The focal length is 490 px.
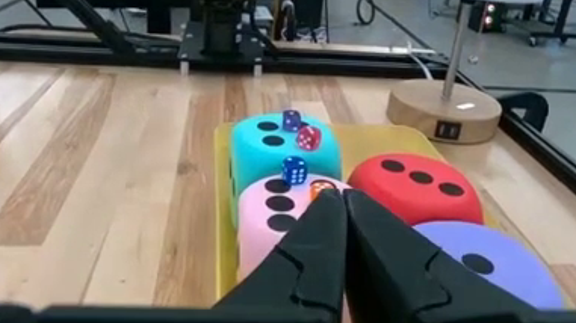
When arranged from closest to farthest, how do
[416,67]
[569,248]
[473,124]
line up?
[569,248], [473,124], [416,67]

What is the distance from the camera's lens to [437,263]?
0.234ft

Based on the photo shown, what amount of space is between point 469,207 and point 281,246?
0.270 meters

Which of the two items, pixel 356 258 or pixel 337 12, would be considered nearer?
pixel 356 258

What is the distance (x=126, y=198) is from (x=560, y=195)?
42.2 cm

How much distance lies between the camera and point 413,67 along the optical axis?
787 mm

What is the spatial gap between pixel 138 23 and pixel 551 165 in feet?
2.590

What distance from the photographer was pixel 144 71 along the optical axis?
2.317ft

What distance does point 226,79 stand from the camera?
2.330 ft

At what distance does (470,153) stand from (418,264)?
21.00 inches

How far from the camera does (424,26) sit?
13.423 feet

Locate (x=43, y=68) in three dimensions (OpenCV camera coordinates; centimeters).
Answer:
(-33.9, -12.9, 68.3)

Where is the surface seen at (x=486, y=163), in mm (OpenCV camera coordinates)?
(221, 2, 547)

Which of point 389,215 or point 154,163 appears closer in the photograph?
point 389,215

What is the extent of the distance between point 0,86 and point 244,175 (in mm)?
431

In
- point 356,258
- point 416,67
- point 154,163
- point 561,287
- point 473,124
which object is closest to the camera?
point 356,258

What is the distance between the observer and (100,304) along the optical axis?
0.330 m

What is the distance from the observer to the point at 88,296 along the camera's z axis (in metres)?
0.334

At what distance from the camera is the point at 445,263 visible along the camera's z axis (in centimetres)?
7.1

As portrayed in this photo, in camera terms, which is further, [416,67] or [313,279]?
[416,67]

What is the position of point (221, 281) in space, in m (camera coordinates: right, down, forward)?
(-0.045, 0.081, 0.343)

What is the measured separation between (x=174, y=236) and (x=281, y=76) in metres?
0.404

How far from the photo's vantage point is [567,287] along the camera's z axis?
38.0 cm
